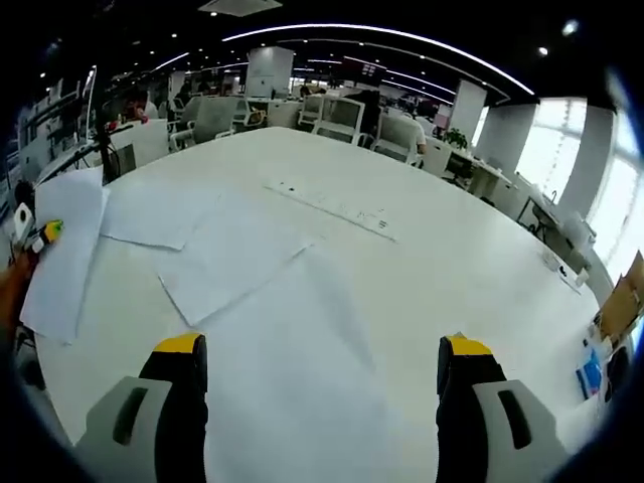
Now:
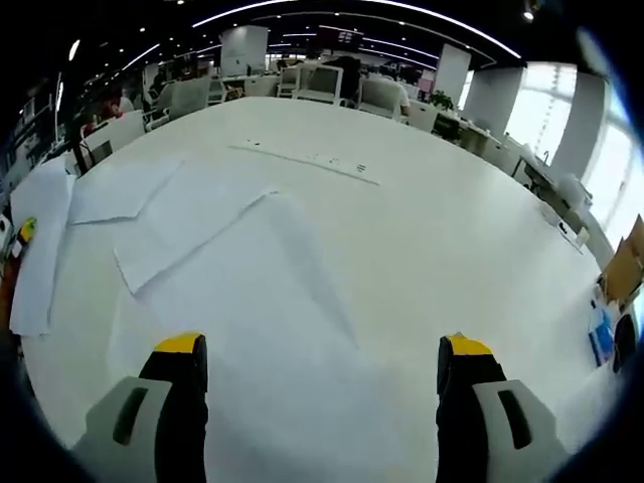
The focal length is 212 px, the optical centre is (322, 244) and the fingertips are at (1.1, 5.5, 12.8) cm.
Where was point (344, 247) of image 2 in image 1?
[368, 300]
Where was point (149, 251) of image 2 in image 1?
[198, 287]
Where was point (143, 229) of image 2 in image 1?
[189, 263]
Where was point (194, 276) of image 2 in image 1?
[245, 318]
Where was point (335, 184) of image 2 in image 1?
[361, 240]
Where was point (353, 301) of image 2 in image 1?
[374, 346]
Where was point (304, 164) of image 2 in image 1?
[334, 217]
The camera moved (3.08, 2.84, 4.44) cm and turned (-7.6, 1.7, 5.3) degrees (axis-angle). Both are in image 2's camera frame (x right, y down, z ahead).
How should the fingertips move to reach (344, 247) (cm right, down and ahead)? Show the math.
Same point in image 1: (368, 300)
Lens distortion: too large to triangulate
Depth by eye ≈ 20.4 cm
Right of the camera = (x - centre x) · depth / focal length = (344 - 322) · 20.4 / 212 = 2.1 cm
Down from the camera = (y - centre y) · depth / focal length = (247 - 244) · 20.4 / 212 = 0.3 cm
Offset = (right, down, depth) - fingertips = (2.1, 0.3, 20.4) - (1.1, 5.5, 12.8) = (1.0, -5.2, 7.6) cm
If I closed now, would that point be between the fingertips? no
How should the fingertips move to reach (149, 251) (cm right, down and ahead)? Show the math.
Same point in image 1: (198, 287)
Lens distortion: too large to triangulate
Depth by eye ≈ 16.6 cm
Right of the camera ≈ -18.0 cm
Down from the camera ≈ 0.7 cm
Offset = (right, down, depth) - fingertips = (-18.0, 0.7, 16.6) - (1.1, 5.5, 12.8) = (-19.1, -4.8, 3.8) cm
If I closed now, would that point be between the fingertips? no
